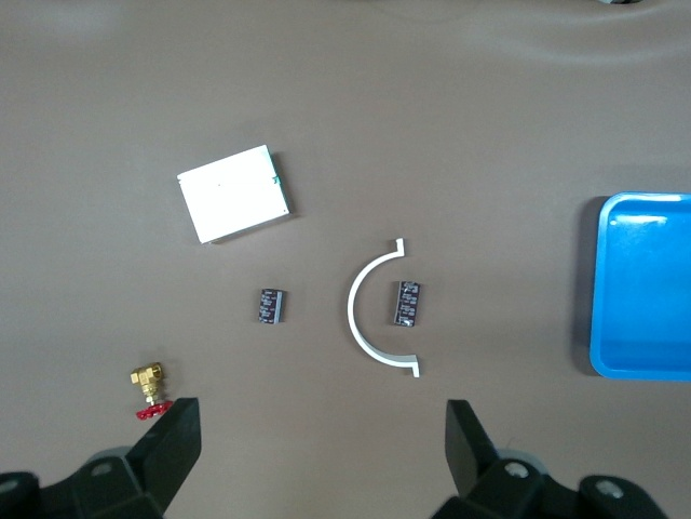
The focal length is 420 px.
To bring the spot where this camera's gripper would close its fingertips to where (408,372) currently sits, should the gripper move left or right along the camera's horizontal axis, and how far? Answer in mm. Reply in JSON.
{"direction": "right", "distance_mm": 99}

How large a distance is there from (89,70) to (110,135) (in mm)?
97

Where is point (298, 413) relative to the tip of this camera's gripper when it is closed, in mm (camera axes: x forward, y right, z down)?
(463, -65, 162)

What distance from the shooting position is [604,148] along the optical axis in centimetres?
60.1

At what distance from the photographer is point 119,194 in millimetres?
609

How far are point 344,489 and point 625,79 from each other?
0.729 metres

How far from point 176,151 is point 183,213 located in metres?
0.089

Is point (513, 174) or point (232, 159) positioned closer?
point (232, 159)

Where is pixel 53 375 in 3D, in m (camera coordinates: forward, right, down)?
(0.626, -0.446, 0.168)

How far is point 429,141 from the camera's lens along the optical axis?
0.602m

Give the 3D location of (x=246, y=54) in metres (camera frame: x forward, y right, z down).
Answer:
(0.596, -0.147, -0.300)

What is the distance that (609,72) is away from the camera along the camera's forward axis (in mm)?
594

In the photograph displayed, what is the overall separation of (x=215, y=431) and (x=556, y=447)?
0.516m

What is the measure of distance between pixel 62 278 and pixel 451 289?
0.578 meters

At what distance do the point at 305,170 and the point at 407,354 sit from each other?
12.14 inches

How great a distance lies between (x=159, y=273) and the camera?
0.616m

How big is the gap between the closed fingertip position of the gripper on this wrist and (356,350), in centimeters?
46.2

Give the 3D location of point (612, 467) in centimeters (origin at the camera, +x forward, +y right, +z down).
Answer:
(62.9, 40.0, 30.8)

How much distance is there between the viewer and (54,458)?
0.634 m

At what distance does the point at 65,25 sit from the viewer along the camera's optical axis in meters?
0.595

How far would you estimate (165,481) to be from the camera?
124 millimetres

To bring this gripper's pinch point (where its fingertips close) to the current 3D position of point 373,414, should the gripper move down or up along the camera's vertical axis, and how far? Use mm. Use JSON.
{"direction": "down", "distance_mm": 163}

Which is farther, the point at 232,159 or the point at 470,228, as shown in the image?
the point at 470,228

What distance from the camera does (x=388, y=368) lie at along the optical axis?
62.2 centimetres
